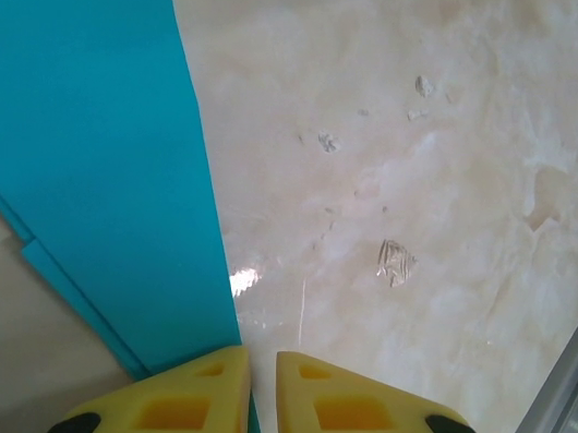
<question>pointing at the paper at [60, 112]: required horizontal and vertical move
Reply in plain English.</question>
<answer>That's 3.5 centimetres left and 5.5 centimetres up.</answer>
